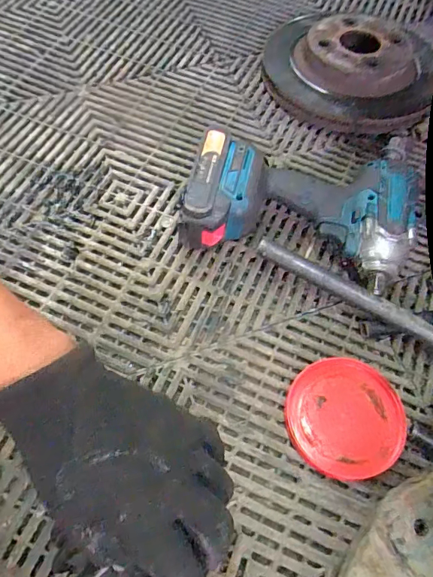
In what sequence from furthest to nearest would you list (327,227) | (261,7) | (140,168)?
(261,7) > (140,168) > (327,227)

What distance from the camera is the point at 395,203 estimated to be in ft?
1.370

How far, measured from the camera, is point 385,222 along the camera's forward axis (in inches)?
16.02

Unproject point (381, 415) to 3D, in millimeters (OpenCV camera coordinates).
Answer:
(147, 113, 383)

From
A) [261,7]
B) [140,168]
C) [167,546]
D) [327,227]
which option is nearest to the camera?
[167,546]

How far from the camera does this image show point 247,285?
17.61 inches

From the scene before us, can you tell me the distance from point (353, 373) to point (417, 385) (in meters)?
0.063

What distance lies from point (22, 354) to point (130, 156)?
1.122 feet

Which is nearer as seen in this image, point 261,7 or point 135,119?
point 135,119

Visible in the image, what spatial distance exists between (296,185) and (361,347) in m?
0.174

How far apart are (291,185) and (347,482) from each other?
0.923 ft

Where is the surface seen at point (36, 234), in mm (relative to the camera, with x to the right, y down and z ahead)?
(-193, -58, 459)

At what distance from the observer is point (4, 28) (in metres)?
0.607

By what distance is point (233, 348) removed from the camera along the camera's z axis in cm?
41.5

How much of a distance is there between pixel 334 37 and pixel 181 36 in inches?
8.63

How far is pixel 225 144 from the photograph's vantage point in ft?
1.378

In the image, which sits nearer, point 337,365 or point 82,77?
point 337,365

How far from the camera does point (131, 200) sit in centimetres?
48.4

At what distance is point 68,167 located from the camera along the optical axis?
19.81 inches

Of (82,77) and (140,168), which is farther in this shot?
(82,77)

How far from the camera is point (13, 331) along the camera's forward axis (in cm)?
23.7

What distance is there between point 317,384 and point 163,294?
0.173m

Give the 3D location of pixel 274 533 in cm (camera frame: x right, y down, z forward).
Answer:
(4.6, 19.6, 34.4)
